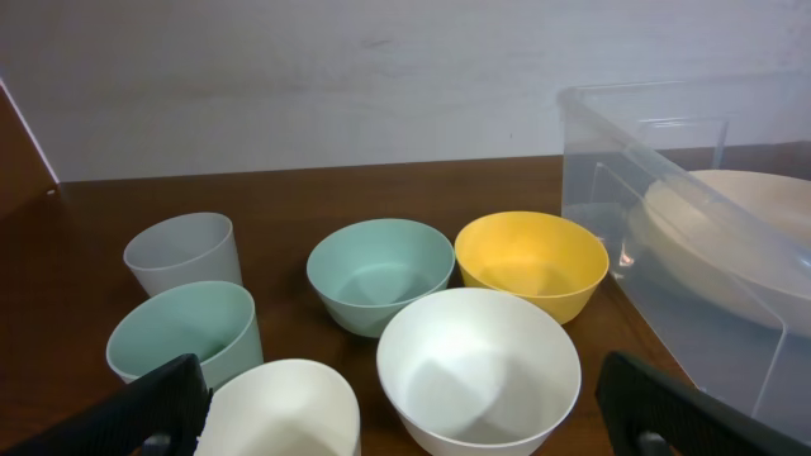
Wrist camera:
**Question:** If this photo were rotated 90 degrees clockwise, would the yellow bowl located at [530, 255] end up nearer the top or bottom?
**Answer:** bottom

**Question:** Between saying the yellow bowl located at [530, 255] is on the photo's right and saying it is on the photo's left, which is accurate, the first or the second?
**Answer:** the first

